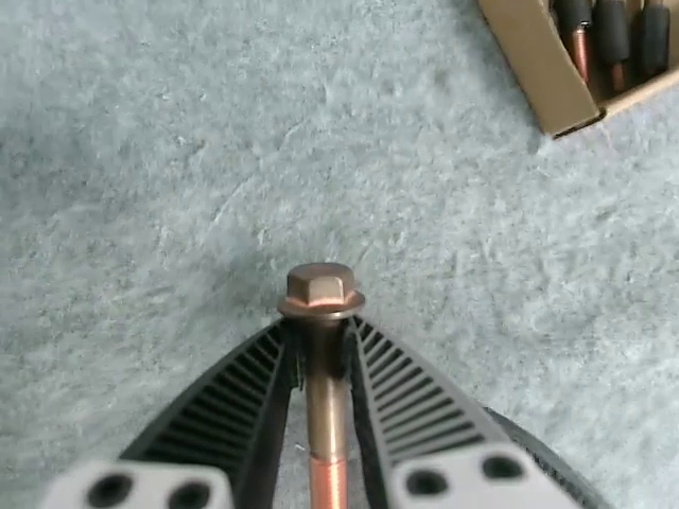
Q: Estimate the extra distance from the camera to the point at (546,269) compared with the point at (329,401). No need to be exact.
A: 162 mm
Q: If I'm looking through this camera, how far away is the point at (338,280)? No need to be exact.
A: 118 mm
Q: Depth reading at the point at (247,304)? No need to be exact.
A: 271 mm
